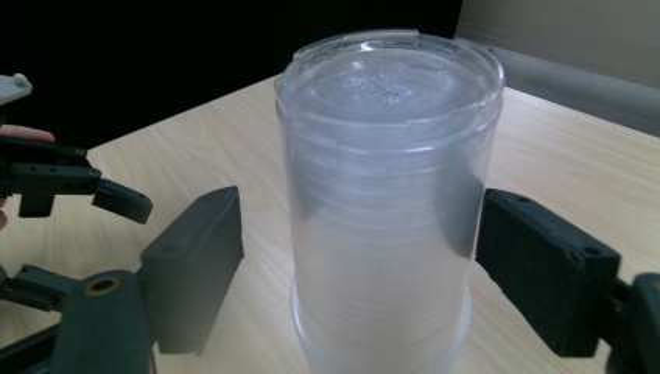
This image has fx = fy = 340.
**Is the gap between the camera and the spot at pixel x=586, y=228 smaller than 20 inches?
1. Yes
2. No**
1. Yes

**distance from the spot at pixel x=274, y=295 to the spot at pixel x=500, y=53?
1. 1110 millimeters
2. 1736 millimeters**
2. 1736 millimeters

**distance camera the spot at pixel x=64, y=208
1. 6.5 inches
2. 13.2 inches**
2. 13.2 inches

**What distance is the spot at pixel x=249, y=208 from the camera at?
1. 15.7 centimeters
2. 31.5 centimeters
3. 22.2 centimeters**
2. 31.5 centimeters

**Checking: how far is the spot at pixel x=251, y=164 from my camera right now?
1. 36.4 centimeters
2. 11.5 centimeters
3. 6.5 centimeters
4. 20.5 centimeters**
1. 36.4 centimeters

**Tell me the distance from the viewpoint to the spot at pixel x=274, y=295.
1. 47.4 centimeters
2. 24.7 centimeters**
2. 24.7 centimeters

